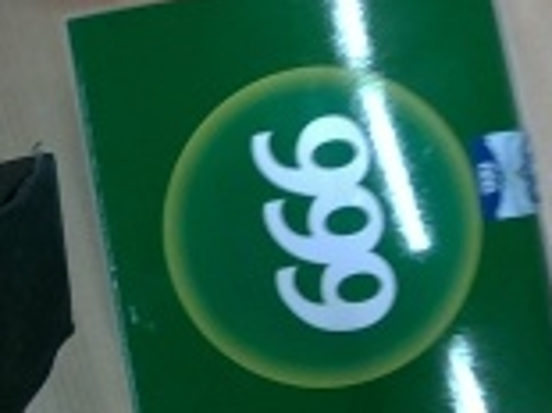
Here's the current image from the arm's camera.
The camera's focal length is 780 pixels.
Can you tell me whether the spot at pixel (543, 119) or the spot at pixel (219, 90) is closer to the camera?
the spot at pixel (219, 90)
is the camera less than 6cm away from the spot at pixel (503, 62)
no
Camera distance of the spot at pixel (404, 40)?
around 12.9cm
In the actual world, the spot at pixel (543, 119) is how far from the spot at pixel (293, 26)?
around 10.7cm
At what distance from the camera does the spot at pixel (347, 80) appear?
around 12.8cm
Checking: how far is the spot at pixel (293, 26) from my camera right now?
around 12.8cm
how far apart the spot at pixel (454, 55) and the spot at pixel (347, 80)
around 1.9cm
